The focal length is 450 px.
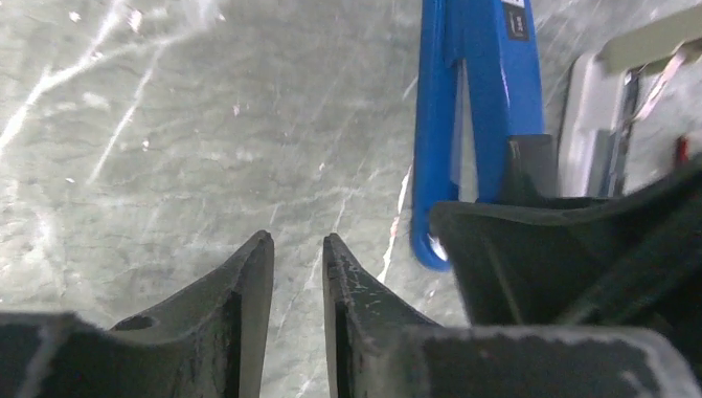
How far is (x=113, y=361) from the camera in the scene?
4.2 centimetres

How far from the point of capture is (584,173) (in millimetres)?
275

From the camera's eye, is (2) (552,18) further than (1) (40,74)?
Yes

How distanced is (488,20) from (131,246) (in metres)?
0.172

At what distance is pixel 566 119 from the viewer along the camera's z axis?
0.905 ft

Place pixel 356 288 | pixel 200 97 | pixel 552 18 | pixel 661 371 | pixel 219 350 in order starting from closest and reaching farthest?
pixel 661 371
pixel 219 350
pixel 356 288
pixel 200 97
pixel 552 18

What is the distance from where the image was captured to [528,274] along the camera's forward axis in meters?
0.161

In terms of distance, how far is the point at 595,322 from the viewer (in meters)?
0.129

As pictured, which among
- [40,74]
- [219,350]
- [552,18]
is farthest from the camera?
[552,18]

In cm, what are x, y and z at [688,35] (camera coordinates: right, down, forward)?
(16.0, -7.8, 22.5)

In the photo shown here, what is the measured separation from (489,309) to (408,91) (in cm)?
10.7

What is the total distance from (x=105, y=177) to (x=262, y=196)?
2.49 inches

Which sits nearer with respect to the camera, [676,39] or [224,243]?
[224,243]

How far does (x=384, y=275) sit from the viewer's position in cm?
23.8

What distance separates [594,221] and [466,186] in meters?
0.084

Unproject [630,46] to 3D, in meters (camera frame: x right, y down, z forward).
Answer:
(0.147, -0.080, 0.246)

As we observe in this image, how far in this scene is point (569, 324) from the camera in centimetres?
13.6

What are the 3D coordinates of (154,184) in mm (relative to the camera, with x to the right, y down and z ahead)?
(-78, -6, 172)

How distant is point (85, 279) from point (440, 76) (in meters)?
0.176

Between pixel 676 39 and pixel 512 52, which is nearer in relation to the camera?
pixel 512 52

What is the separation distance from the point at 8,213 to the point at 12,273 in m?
0.023

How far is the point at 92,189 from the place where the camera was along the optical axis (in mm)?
161

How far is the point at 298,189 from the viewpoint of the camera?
0.667ft
